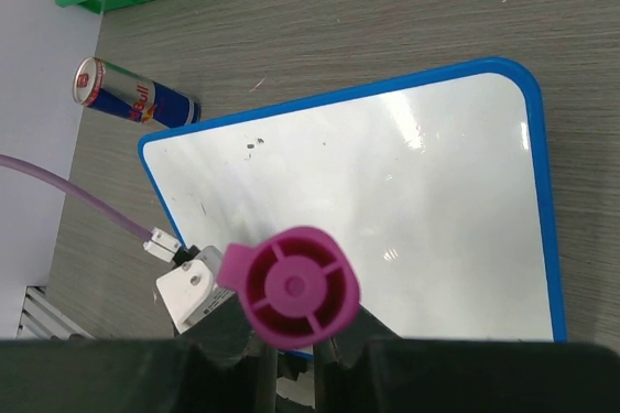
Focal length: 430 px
From the image, the width of the pink cap seen at column 294, row 282 is estimated at 0.7 in.
The Red Bull can seen at column 108, row 88 lies at roughly 17.4 in from the camera.
The pink cap seen at column 294, row 282 lies at roughly 2.7 in from the camera.
